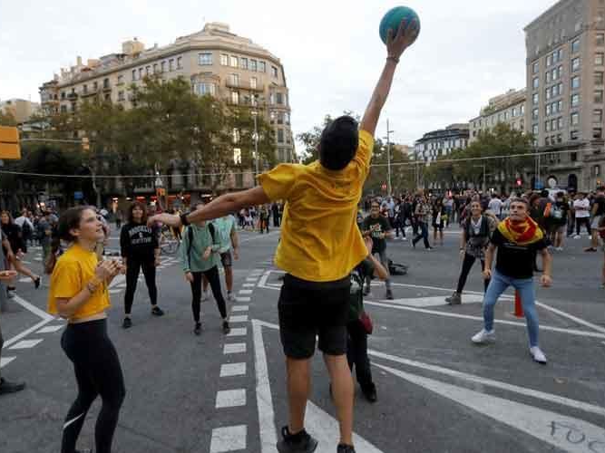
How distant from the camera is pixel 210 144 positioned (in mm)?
39670

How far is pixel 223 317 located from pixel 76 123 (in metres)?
45.7

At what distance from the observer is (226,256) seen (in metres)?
7.87

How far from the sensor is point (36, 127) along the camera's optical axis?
205 feet

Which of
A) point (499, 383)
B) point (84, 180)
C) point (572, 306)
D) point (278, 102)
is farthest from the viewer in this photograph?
point (278, 102)

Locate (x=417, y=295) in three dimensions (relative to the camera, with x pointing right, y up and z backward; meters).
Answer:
(2.12, -1.28, -7.59)

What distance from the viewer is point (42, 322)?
6.65m

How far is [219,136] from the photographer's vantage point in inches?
1584

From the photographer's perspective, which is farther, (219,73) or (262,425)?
(219,73)

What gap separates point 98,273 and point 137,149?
4154 centimetres

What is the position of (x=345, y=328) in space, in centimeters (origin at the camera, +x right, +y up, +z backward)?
(25, -60, -243)

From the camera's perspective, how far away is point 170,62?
60330mm

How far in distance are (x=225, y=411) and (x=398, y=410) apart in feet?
4.66

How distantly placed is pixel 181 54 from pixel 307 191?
64.3m

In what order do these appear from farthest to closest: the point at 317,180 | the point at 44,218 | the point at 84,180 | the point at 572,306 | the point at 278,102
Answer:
the point at 278,102 > the point at 84,180 > the point at 44,218 > the point at 572,306 > the point at 317,180

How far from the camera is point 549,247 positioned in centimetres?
1324

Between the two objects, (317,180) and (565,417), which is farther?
(565,417)

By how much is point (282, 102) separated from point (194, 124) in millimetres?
28797

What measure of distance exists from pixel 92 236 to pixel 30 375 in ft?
8.86

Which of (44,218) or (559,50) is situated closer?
(44,218)

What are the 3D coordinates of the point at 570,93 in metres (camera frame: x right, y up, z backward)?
(40.89, 20.24, -62.85)

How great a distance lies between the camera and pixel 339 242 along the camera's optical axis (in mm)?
2376

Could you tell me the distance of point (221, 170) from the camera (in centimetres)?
4386
